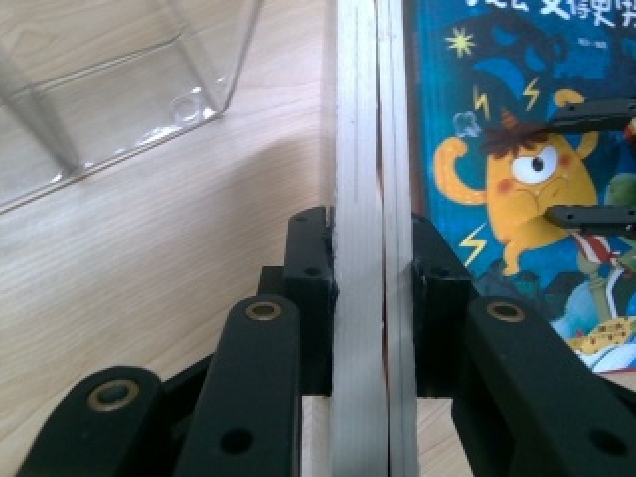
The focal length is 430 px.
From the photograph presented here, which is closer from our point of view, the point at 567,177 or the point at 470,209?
the point at 470,209

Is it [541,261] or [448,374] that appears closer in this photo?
[448,374]

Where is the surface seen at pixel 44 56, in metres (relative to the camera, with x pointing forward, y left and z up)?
(0.204, 0.131, 0.087)

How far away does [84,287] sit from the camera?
202 millimetres

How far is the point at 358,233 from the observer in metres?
0.089

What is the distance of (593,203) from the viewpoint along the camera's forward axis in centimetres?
26.0

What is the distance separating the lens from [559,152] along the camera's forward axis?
25.5 cm

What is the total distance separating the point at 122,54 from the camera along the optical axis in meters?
0.215

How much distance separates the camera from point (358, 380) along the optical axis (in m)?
0.081

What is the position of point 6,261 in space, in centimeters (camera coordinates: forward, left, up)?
(19.4, 14.2, -1.0)

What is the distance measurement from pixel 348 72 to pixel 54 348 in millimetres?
186

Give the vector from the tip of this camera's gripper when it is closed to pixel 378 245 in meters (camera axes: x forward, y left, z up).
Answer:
(-0.023, -0.004, 0.001)

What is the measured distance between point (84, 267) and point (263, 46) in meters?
0.148

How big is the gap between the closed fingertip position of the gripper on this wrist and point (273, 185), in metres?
0.130

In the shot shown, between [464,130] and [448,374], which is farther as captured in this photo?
[464,130]

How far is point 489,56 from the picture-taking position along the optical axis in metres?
0.245

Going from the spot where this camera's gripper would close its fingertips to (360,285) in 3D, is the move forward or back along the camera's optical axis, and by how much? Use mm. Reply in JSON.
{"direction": "back", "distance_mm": 26}

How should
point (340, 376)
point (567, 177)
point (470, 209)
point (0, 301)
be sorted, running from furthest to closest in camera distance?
point (567, 177), point (470, 209), point (0, 301), point (340, 376)

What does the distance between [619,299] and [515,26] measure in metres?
0.175

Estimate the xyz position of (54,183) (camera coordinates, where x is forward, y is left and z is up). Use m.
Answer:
(0.202, 0.124, 0.026)

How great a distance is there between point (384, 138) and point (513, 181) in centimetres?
18.0

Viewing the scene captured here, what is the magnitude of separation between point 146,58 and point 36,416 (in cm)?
17.9

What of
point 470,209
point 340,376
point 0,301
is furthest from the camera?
point 470,209

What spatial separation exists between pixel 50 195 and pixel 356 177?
174mm

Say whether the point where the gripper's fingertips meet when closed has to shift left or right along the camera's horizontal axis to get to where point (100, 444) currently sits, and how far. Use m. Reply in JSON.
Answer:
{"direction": "left", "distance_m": 0.034}

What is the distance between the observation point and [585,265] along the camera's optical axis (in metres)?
0.255

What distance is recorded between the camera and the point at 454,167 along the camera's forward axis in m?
0.233
